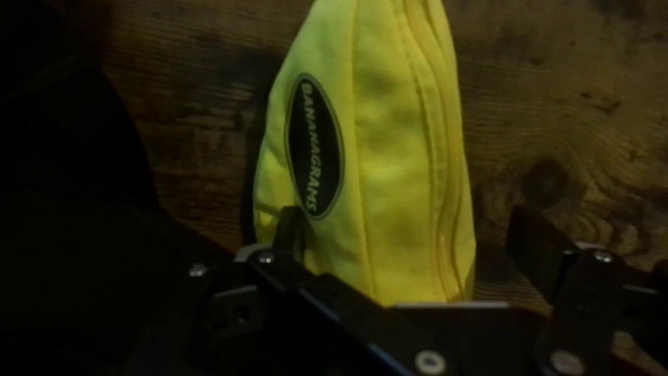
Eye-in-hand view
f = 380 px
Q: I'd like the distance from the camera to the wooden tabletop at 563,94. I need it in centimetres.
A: I'd say 18.9 cm.
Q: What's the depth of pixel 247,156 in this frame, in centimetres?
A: That's 17.8 cm.
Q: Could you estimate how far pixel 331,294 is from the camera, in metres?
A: 0.090 m, roughly.
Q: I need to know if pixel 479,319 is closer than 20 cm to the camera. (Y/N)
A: Y
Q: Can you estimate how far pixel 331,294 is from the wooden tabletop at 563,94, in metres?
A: Around 0.166 m.
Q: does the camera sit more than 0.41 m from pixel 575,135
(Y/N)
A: N
